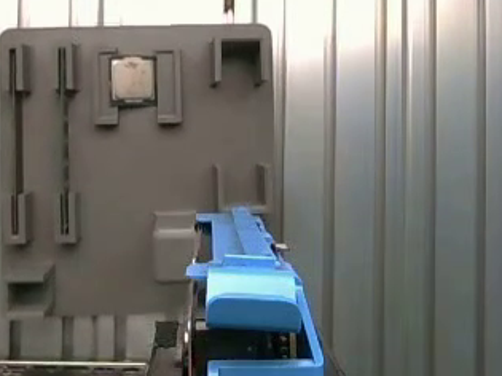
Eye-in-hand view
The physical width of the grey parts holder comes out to 20.0 cm.
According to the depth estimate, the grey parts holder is 47.7 cm from the camera.
